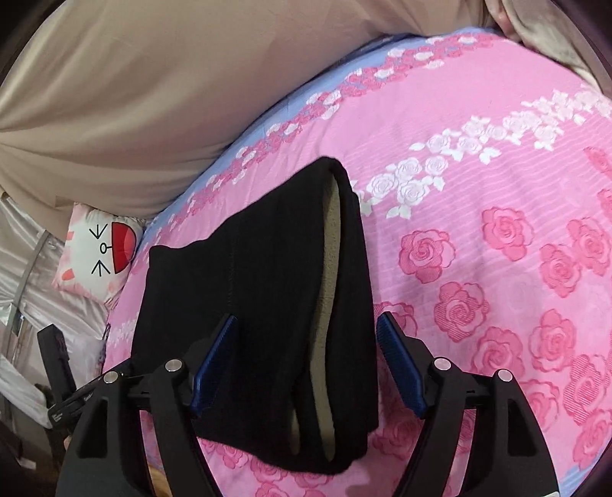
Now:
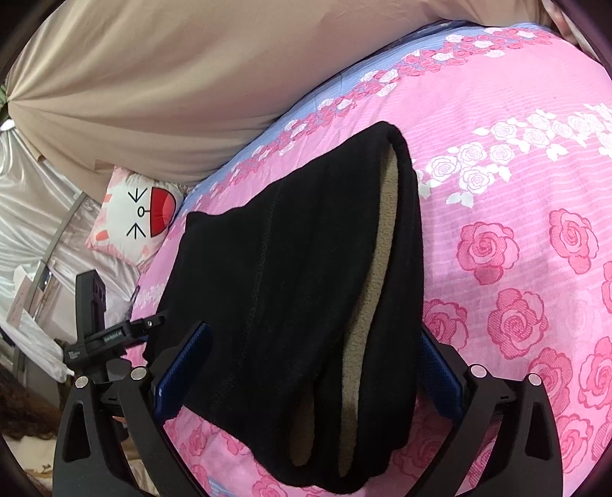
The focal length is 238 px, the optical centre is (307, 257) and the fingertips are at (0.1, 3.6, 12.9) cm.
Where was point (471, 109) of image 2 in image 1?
[409, 125]
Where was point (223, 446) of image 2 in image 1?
[220, 462]
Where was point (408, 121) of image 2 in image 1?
[350, 143]
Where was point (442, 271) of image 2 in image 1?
[387, 277]
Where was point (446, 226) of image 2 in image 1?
[388, 238]
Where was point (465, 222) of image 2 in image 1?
[404, 232]
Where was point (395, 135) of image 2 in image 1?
[336, 167]
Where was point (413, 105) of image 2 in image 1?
[354, 126]
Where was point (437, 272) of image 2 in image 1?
[382, 279]
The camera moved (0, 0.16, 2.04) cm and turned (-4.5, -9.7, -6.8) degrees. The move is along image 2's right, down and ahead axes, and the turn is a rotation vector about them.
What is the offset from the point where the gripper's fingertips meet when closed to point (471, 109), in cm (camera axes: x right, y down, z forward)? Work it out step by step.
Match in image 1: (409, 125)
Lens distortion: too large to triangulate
Estimated depth ≈ 14.2 cm
Right of the camera ≈ 14.6 cm
Down from the camera ≈ -13.2 cm
Offset = (right, down, depth) − fingertips = (14.6, -13.2, 14.2) − (0.1, 3.6, 12.9) = (14.5, -16.8, 1.3) cm
If I closed now, would that point be between the fingertips? no
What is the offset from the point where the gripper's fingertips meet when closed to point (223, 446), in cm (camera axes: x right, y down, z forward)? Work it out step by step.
Match in image 1: (220, 462)
Lens distortion: too large to triangulate
Estimated depth ≈ 12.8 cm
Right of the camera ≈ -6.3 cm
Down from the camera ≈ 14.2 cm
Offset = (right, down, depth) − fingertips = (-6.3, 14.2, 12.8) − (0.1, 3.6, 12.9) = (-6.4, 10.6, -0.1) cm
If I closed now, would that point be between the fingertips? no
